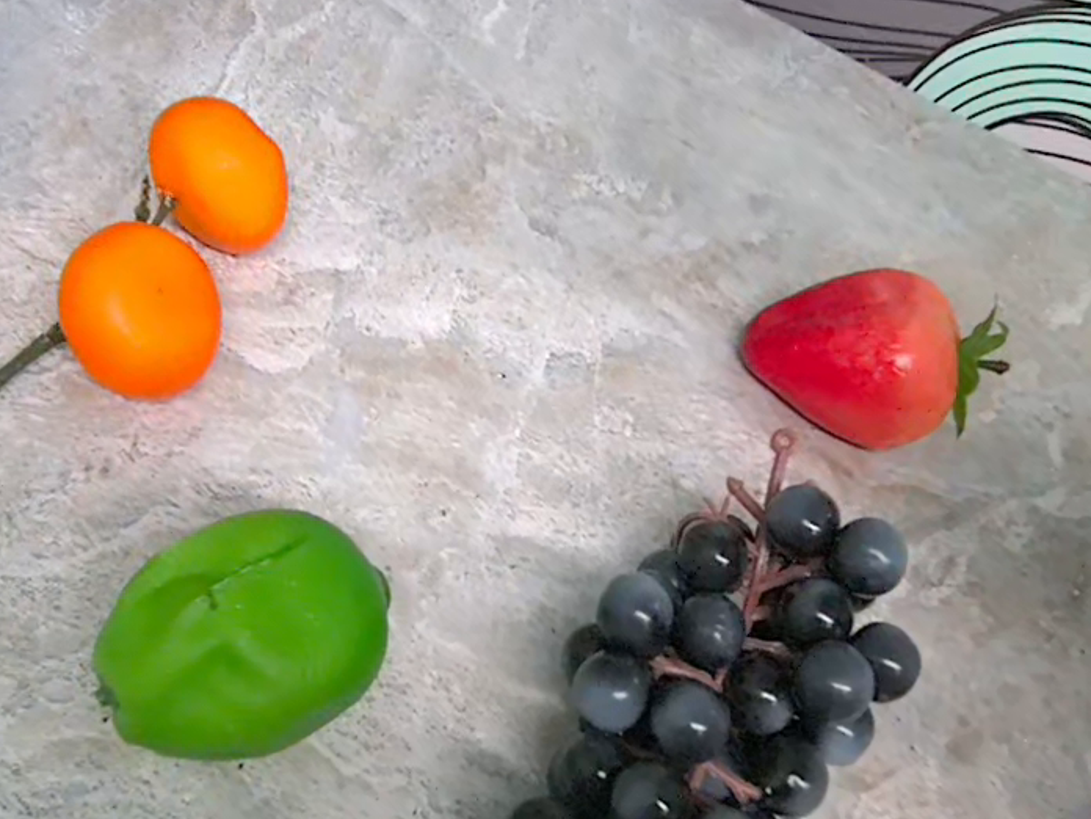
Operator: Would you mind estimating how wide the strawberry is? Roughly is fine.
Robot: 7 centimeters
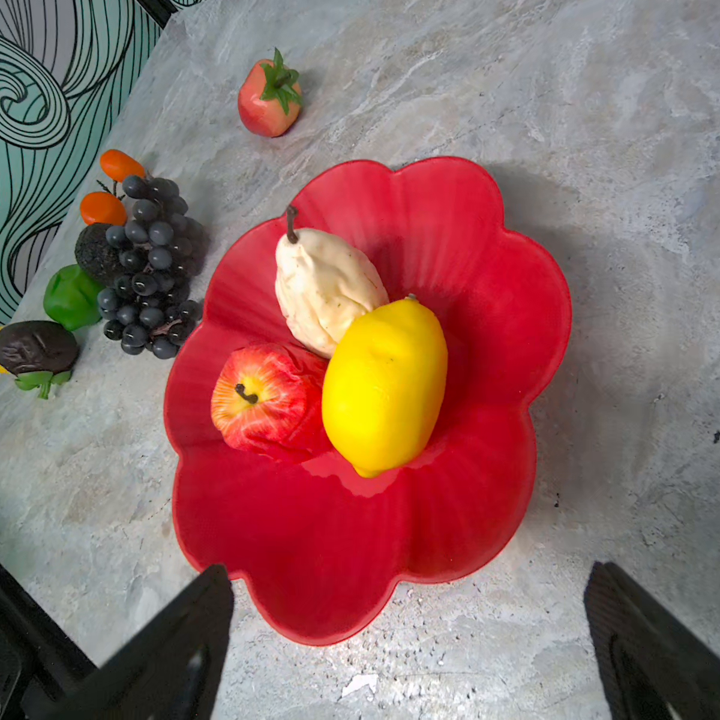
Operator: Would you mind estimating how wide the big smooth lemon is? Roughly is fine.
Robot: 6 centimeters
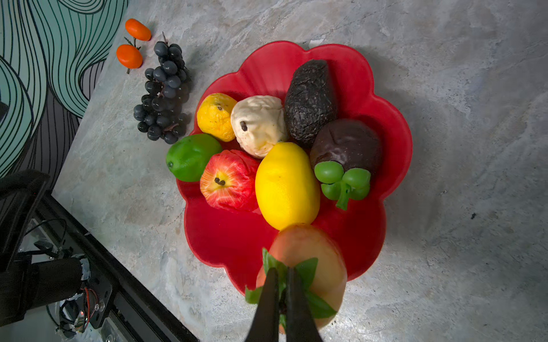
Operator: Would you mind estimating how wide the red apple is? Roughly is fine.
Robot: 6 centimeters
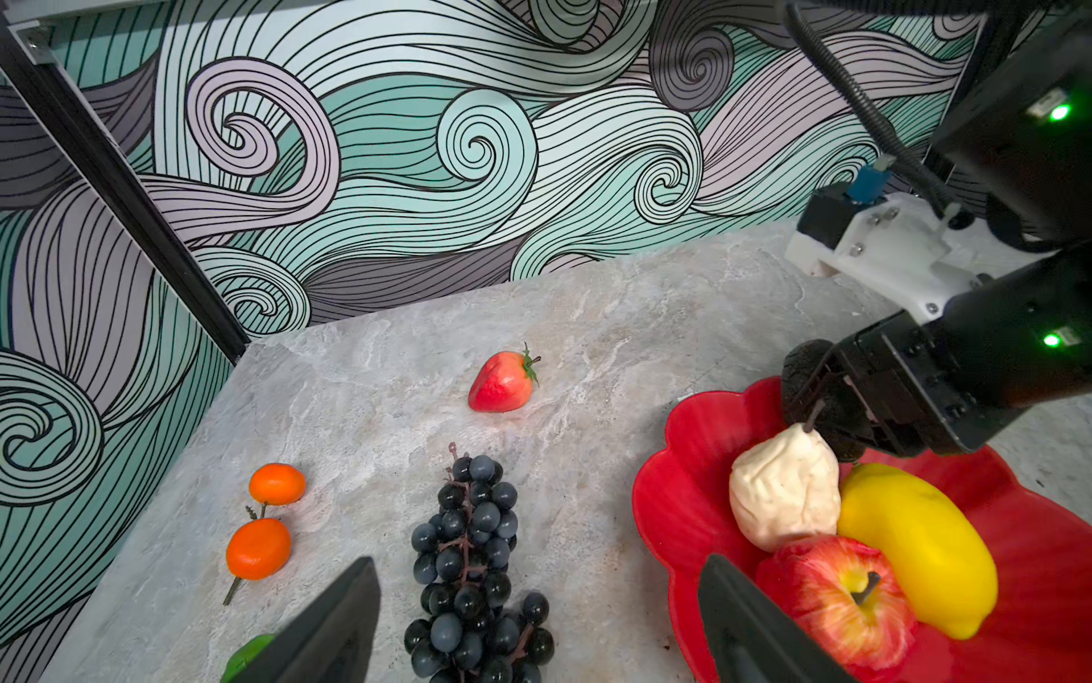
Operator: Would you mind estimating how wide the red strawberry is? Roughly is fine.
Robot: 6 centimeters
